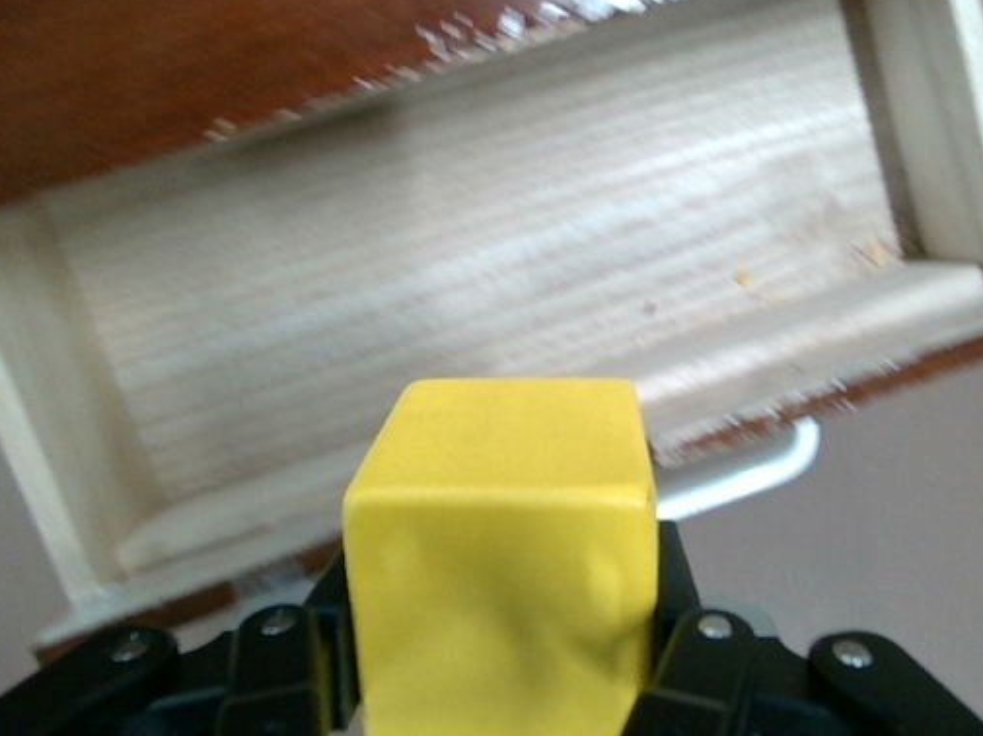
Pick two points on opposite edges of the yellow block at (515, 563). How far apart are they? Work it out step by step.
Real size ≈ 5.1 cm
Edges: (347, 563), (655, 563)
Size in pixels = 655 − 347 = 308 px
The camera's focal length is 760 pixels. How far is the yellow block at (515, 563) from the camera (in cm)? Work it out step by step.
Distance from the camera = focal length × real size ÷ size in pixels = 760 × 5.1 ÷ 308 = 12.6 cm
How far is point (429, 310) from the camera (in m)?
0.278
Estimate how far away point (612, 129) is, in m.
0.277
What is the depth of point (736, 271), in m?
0.287
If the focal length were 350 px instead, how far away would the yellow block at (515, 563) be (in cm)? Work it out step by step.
Distance from the camera = focal length × real size ÷ size in pixels = 350 × 5.1 ÷ 308 = 5.8 cm
